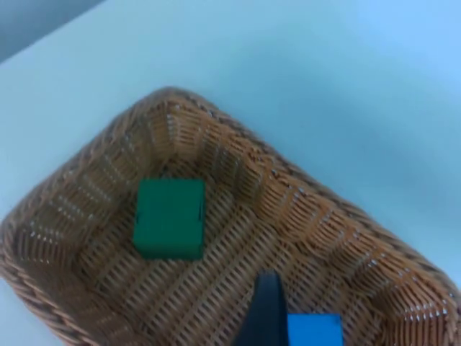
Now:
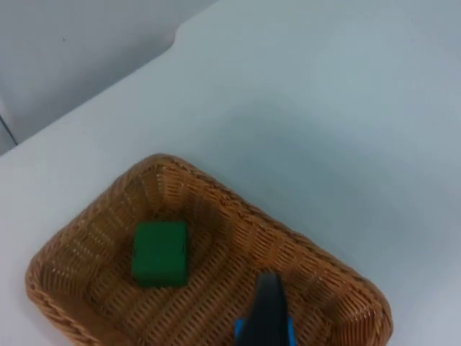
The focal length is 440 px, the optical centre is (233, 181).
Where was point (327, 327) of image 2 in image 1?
[376, 321]
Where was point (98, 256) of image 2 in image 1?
[91, 216]
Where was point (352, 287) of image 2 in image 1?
[417, 277]
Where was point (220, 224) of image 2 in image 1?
[245, 184]
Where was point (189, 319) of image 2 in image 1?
[204, 302]
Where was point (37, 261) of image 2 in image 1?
[9, 223]
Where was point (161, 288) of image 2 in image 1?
[170, 261]
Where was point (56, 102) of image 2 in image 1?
[42, 16]
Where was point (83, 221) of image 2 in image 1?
[70, 172]
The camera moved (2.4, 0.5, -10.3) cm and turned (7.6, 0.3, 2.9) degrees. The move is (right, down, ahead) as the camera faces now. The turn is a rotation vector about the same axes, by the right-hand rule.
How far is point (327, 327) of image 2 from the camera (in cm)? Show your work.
In image 1: (376, 321)
Lens distortion: small
Corrected for the turn = (376, 321) rotated by (-7.6, -0.3, -2.9) degrees = (390, 380)
Parallax in x = 390 − 327 = 63 px
Pixels from centre = 390 − 233 = 157 px
Depth = (focal length × move right − pixels from centre × move ahead) ÷ parallax = (440 × 2.4 − 157 × (-10.3)) ÷ 63 = (1056 − (-1617.1)) ÷ 63 = 2673.1 ÷ 63 = 42.4 cm
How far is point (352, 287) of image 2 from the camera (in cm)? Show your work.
In image 1: (417, 277)
Lens distortion: small
Corrected for the turn = (417, 277) rotated by (-7.6, -0.3, -2.9) degrees = (427, 330)
Parallax in x = 427 − 352 = 75 px
Pixels from centre = 427 − 233 = 194 px
Depth = (focal length × move right − pixels from centre × move ahead) ÷ parallax = (440 × 2.4 − 194 × (-10.3)) ÷ 75 = (1056 − (-1998.2)) ÷ 75 = 3054.2 ÷ 75 = 40.7 cm
